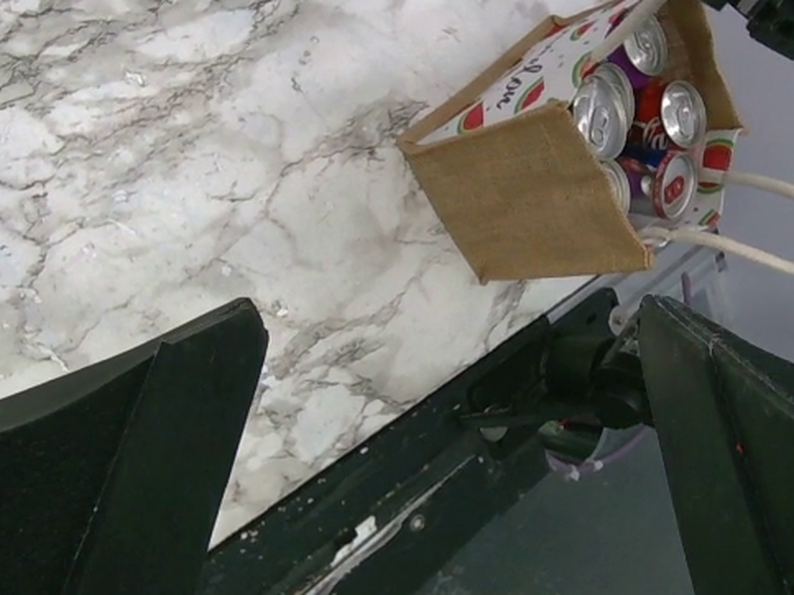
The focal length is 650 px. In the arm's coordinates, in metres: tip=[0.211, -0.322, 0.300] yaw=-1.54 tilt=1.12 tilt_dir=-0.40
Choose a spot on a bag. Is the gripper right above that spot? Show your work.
Bag: at (533, 198)
Going straight down, the gripper lands at: (141, 296)
Error right in the picture ≈ 0.219 m
Error up in the picture ≈ 0.063 m
Picture right, in the arm's axes = (cos(yaw), sin(yaw)) = (cos(-1.54), sin(-1.54)) = (0.031, -1.000)
Picture up, in the arm's axes = (-sin(yaw), cos(yaw)) = (1.000, 0.031)
Move = error right × picture right + error up × picture up = 0.219 × (0.031, -1.000) + 0.063 × (1.000, 0.031) = (0.070, -0.217) m
Goal = tip + move = (0.211, -0.322) + (0.070, -0.217) = (0.281, -0.539) m
Distance to move = √(0.070² + (-0.217)²) = 0.228 m
Lined up (within 0.02 m)? 0.228 ≥ 0.02, so no
